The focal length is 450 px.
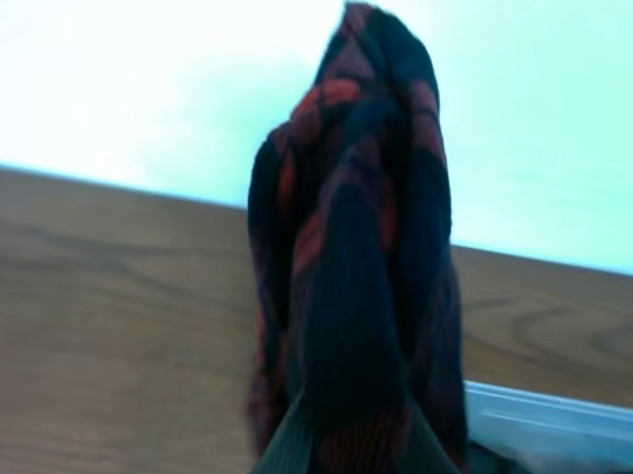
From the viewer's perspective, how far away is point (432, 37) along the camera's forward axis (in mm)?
351

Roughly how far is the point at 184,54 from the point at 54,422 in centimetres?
35.9

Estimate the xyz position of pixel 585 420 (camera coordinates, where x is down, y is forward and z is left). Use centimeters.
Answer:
(15.6, 36.3, -22.8)

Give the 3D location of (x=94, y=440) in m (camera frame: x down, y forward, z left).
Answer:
(0.188, 0.425, 0.205)

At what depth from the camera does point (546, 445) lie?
0.414 metres

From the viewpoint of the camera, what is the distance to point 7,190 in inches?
21.91

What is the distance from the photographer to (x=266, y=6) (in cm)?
35.0

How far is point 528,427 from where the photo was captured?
0.390 meters

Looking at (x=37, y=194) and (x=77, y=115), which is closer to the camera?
(x=77, y=115)

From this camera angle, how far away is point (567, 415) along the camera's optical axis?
36.0 centimetres

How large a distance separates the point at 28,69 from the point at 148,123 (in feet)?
0.372

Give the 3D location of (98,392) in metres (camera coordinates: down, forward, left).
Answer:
(0.151, 0.448, 0.212)

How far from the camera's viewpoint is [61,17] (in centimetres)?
38.6

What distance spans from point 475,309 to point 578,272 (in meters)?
0.174

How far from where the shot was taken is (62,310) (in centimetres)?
48.6

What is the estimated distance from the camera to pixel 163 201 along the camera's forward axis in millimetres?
573

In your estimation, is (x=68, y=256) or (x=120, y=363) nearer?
(x=120, y=363)

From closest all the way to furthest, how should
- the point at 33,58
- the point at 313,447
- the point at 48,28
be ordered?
the point at 313,447 < the point at 48,28 < the point at 33,58

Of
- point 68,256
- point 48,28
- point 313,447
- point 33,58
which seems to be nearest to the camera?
point 313,447

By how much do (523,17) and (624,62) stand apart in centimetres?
9.8

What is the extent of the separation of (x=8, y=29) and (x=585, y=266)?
70.6 cm

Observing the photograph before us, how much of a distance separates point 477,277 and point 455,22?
33.0 cm

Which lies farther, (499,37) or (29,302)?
(29,302)
